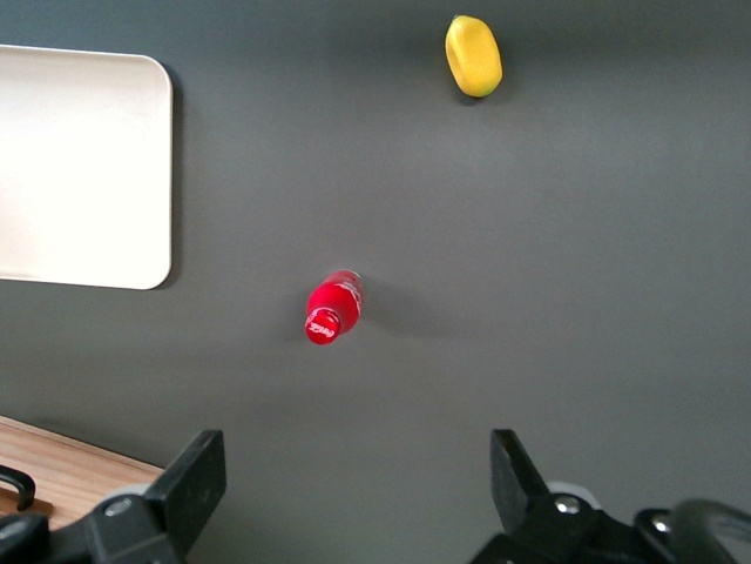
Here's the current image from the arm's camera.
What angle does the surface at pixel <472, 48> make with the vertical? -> Roughly 88°
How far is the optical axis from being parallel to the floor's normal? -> Roughly 7°
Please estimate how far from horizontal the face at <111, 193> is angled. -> Roughly 0°
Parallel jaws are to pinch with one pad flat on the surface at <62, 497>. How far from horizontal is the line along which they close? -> Roughly 5°
